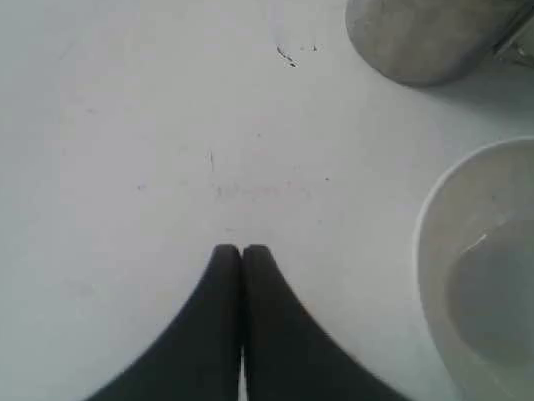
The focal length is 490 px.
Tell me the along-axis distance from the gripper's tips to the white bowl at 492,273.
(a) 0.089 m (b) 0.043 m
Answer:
a
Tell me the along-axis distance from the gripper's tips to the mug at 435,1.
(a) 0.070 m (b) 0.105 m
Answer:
b
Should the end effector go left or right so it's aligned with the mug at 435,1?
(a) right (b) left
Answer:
a
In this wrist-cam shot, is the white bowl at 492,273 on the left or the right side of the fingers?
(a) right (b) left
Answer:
a
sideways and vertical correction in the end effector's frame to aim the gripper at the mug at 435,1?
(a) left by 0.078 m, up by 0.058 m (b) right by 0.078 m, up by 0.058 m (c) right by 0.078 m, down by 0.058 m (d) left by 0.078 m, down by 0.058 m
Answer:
b
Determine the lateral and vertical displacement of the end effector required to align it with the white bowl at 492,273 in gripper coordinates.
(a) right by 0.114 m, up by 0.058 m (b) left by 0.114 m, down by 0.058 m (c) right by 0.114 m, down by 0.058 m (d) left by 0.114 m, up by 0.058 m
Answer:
c
